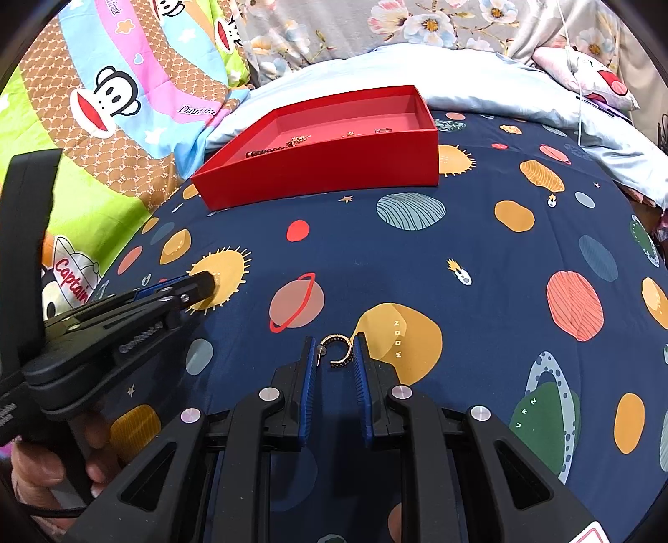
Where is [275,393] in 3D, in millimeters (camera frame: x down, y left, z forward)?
(35, 19, 74)

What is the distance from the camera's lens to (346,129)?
0.33 m

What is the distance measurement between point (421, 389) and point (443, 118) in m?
0.37

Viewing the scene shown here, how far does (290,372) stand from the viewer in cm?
8.9

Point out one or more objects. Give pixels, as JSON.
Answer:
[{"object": "dark-studded gold hoop earring", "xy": [340, 350]}]

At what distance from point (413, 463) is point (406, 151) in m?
0.19

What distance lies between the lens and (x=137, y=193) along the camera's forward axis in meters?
0.33

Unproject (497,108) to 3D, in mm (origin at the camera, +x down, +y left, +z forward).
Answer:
(-273, -255, 280)

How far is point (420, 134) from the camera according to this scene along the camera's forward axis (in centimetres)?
15.9

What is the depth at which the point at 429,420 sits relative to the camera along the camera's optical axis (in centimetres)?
6.3

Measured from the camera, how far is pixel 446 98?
0.30m

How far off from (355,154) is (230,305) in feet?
0.48

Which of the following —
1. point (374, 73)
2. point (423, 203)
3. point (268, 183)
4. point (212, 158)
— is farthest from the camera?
point (374, 73)

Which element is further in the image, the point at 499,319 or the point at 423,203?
the point at 423,203

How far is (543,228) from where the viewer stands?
0.460 ft

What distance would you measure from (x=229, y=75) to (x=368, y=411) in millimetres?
1115

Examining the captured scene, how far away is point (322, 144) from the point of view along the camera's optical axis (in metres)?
0.18

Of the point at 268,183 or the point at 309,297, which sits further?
the point at 268,183
